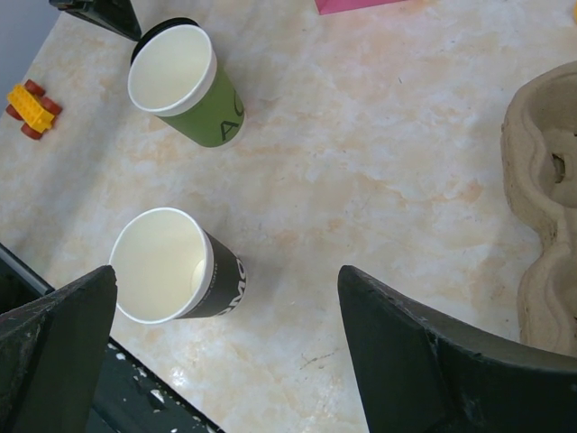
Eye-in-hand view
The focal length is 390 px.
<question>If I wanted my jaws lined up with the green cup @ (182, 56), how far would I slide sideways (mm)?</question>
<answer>I'd say 48 mm left.</answer>
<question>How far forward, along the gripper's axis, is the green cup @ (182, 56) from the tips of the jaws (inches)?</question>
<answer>11.1 in from the fingertips.</answer>
